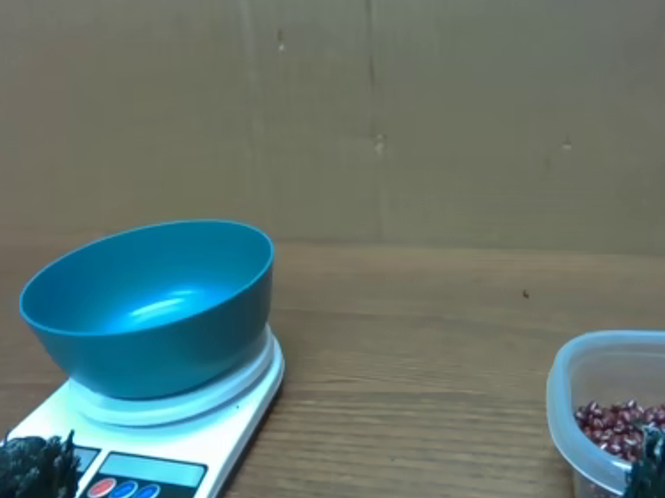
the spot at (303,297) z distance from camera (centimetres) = 55.4
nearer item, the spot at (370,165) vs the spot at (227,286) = spot at (227,286)
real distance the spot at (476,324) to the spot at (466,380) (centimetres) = 8.0
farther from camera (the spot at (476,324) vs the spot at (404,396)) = spot at (476,324)
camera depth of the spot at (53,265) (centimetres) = 41.6
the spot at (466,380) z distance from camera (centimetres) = 41.1
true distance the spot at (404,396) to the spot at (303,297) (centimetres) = 18.1
